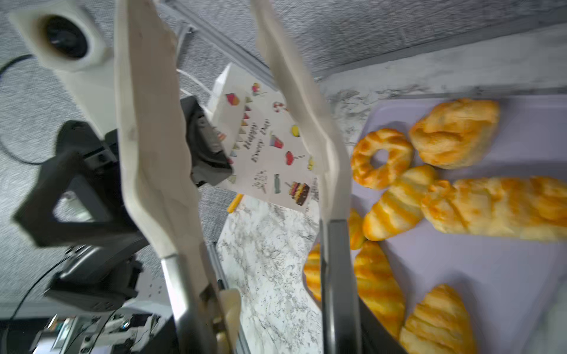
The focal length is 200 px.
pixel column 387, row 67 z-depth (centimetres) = 41.3
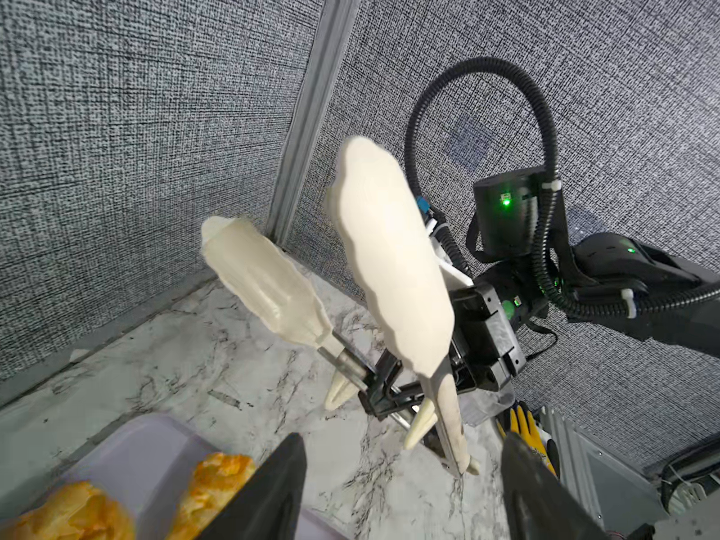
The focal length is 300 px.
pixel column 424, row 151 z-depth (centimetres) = 52.7
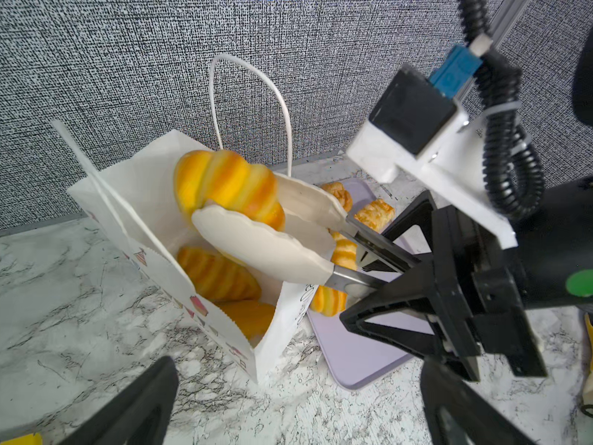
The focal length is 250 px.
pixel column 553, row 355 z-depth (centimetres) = 46.4
